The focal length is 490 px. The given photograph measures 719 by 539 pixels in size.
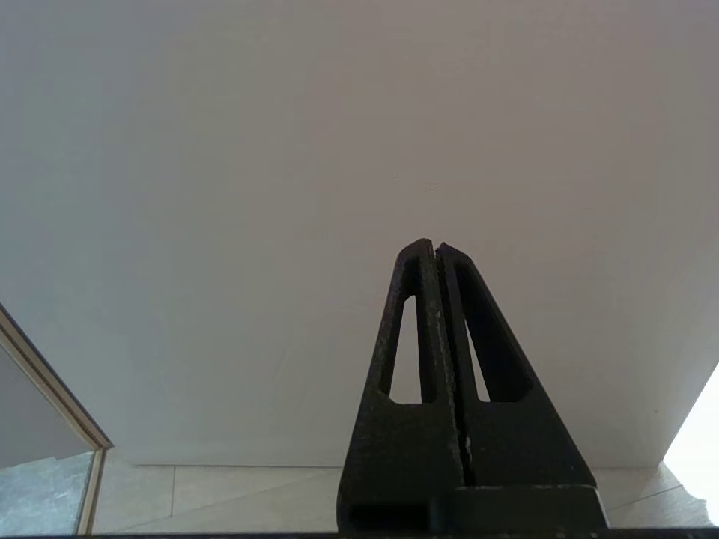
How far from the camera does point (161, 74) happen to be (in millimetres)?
430

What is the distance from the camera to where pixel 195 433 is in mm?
825

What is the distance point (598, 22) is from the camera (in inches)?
14.43

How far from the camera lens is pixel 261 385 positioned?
720mm

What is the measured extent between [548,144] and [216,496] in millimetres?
800

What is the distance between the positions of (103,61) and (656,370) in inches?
27.94

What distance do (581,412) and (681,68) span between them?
49.4 centimetres

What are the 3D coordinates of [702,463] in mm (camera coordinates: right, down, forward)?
(614, 346, 816)

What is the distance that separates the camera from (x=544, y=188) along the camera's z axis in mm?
464

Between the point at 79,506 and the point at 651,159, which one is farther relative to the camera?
the point at 79,506

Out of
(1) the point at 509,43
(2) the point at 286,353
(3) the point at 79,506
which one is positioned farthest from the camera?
(3) the point at 79,506

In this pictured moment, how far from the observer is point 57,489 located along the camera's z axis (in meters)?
0.917

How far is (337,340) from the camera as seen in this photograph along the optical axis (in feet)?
2.096

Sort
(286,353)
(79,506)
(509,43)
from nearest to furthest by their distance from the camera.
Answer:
(509,43) < (286,353) < (79,506)

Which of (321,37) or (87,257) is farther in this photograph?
(87,257)

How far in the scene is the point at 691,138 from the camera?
16.37 inches

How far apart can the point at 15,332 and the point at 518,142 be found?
28.47 inches

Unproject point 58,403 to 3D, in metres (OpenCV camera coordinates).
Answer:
(-0.501, 0.225, 0.831)

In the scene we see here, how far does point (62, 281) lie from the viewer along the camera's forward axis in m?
0.612

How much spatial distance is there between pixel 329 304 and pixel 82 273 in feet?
0.978

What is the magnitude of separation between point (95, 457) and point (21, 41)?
0.788 metres

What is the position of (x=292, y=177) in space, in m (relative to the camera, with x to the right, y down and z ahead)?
(-0.065, -0.090, 0.485)
